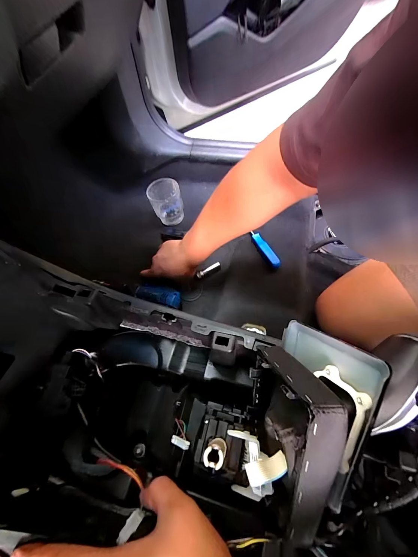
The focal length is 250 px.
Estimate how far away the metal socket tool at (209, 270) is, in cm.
61.8
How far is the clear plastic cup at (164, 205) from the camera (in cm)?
71.1
